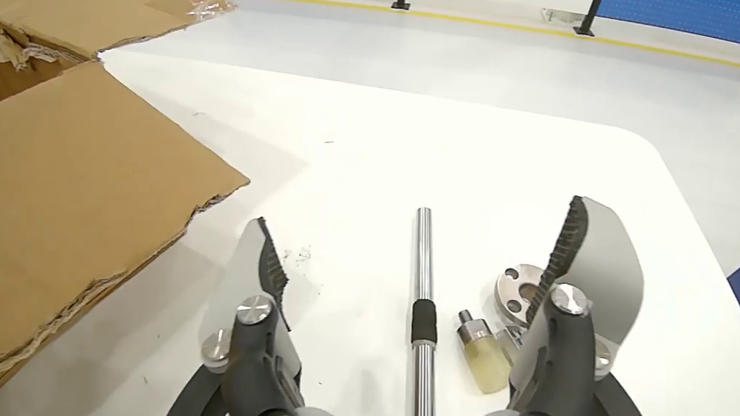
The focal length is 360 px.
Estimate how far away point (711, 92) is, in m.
2.07
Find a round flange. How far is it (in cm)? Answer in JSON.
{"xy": [514, 286], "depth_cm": 28.5}
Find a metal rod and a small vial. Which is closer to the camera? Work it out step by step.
Metal rod: at (425, 267), depth ≈ 31.2 cm
Small vial: at (480, 352), depth ≈ 25.1 cm
Compare the depths: 25.1 < 31.2
Answer: small vial
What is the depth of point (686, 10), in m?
2.35
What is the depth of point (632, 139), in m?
0.48
